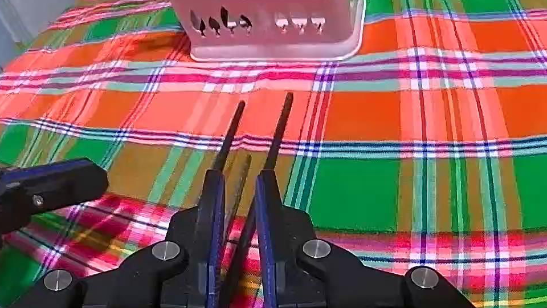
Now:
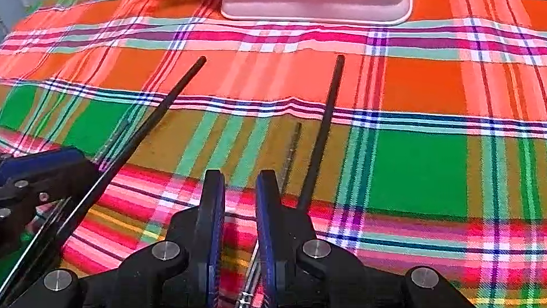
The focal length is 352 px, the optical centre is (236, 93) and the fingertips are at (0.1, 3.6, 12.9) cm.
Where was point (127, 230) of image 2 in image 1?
[108, 249]
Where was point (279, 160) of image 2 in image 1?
[232, 188]
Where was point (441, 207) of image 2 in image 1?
[371, 224]
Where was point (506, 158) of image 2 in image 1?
[437, 177]
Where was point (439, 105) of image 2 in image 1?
[376, 132]
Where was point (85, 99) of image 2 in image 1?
[72, 137]
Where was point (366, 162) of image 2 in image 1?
[306, 187]
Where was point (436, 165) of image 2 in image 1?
[370, 187]
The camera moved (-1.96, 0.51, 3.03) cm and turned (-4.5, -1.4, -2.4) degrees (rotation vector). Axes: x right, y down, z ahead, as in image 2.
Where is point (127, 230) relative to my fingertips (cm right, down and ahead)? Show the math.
In image 1: (108, 249)
Lens distortion: too large to triangulate
Depth ≈ 15.8 cm
Right of the camera ≈ -5.4 cm
Down from the camera ≈ 6.7 cm
Offset = (right, down, depth) − fingertips = (-5.4, 6.7, 15.8) − (0.1, 3.6, 12.9) = (-5.5, 3.1, 2.9) cm
If I closed now, would that point be between the fingertips? no
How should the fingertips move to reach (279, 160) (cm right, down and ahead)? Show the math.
In image 1: (232, 188)
Lens distortion: small
Without the rotation = (232, 188) rotated by (4.5, 1.4, 2.4) degrees = (237, 159)
Disparity in x = 237 − 279 = -42 px
Pixels from centre = 237 − 236 = 1 px
Depth = (focal length × move right − pixels from centre × move ahead) ÷ disparity = (352 × (-1.96) − 1 × 3.03) ÷ (-42) = (-689.92 − 3.03) ÷ (-42) = -692.95 ÷ (-42) = 16.5 cm
Right of the camera = (x − centre x) × depth ÷ focal length = (279 − 236) × 16.5 ÷ 352 = 2.0 cm
Down from the camera = (y − centre y) × depth ÷ focal length = (160 − 93) × 16.5 ÷ 352 = 3.1 cm
Offset = (right, down, depth) − fingertips = (2.0, 3.1, 16.5) − (0.1, 3.6, 12.9) = (1.9, -0.5, 3.6) cm
If I closed now, would that point be between the fingertips? no
